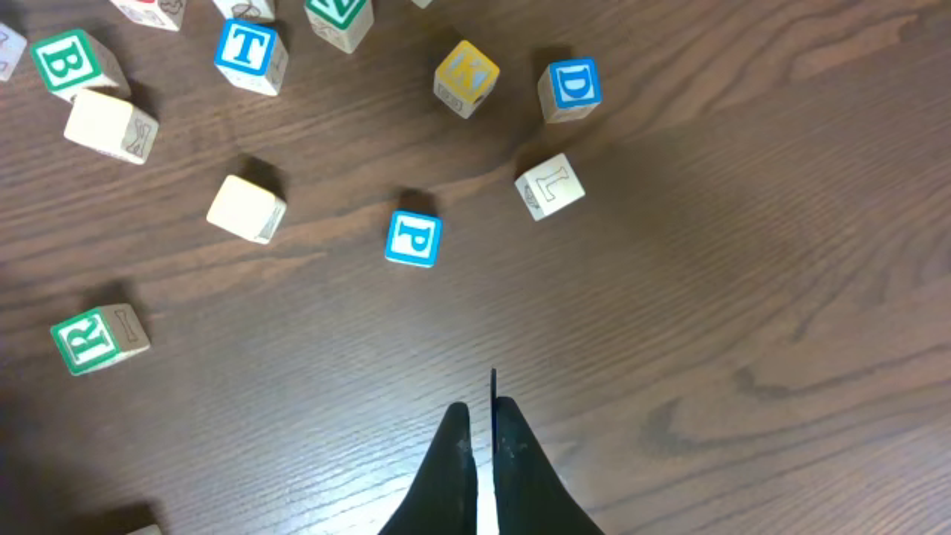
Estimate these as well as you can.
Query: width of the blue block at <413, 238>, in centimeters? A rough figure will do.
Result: Approximately 3 centimeters
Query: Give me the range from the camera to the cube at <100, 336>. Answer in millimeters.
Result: Approximately 268 millimeters
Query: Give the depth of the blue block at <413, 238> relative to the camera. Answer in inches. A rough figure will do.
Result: Approximately 12 inches
